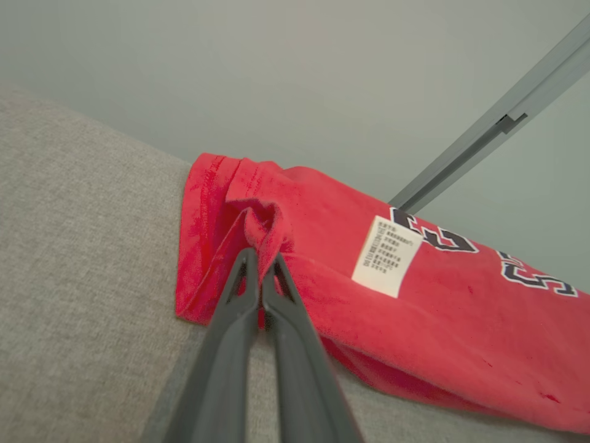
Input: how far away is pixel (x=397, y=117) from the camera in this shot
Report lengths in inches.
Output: It's 18.2 inches away.
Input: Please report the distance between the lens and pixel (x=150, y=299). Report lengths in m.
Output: It's roughly 0.123 metres from the lens.
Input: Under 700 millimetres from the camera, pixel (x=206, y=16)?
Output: Yes
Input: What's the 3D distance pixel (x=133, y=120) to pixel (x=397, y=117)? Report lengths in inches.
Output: ~15.7 inches
